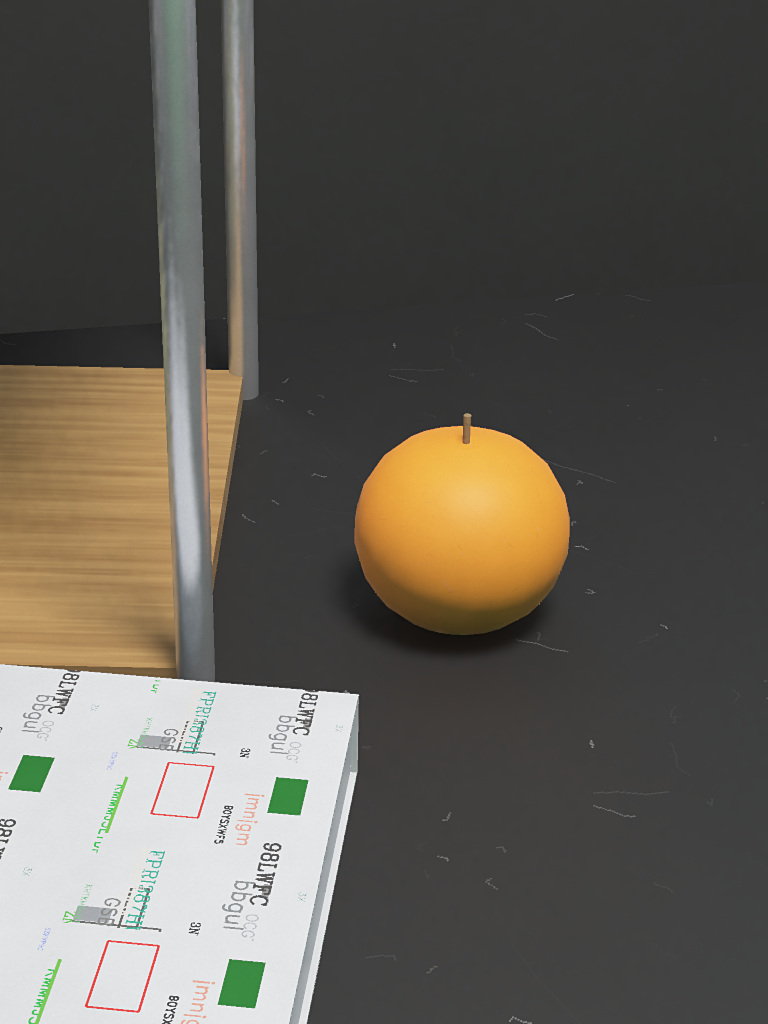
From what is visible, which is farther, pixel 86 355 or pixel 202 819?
pixel 86 355

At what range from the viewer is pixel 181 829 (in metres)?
0.520

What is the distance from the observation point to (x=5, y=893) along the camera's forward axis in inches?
19.55

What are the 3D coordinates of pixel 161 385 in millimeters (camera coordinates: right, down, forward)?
(-92, -52, 791)

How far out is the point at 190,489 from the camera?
577 mm

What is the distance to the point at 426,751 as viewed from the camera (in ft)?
1.971

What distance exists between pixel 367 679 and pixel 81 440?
0.597 ft

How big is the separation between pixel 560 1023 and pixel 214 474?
0.292 m

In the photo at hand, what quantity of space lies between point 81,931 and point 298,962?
56 millimetres

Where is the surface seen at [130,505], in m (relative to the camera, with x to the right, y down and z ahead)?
(-0.094, -0.002, 0.707)

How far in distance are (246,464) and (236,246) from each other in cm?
8.9

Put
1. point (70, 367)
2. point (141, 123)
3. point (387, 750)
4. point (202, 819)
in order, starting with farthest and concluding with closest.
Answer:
point (141, 123)
point (70, 367)
point (387, 750)
point (202, 819)

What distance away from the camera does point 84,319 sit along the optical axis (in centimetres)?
112.0

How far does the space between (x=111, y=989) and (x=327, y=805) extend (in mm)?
88

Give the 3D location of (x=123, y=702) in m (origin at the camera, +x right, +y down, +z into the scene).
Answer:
(-0.078, 0.057, 0.569)

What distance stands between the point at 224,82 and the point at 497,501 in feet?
0.736

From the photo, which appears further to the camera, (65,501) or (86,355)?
(86,355)

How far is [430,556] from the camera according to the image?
61.9cm

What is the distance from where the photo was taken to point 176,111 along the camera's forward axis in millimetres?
517

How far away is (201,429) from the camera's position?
22.40 inches

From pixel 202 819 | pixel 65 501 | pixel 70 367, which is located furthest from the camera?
pixel 70 367

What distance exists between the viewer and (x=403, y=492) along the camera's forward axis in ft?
2.050

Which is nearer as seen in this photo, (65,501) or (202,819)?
(202,819)
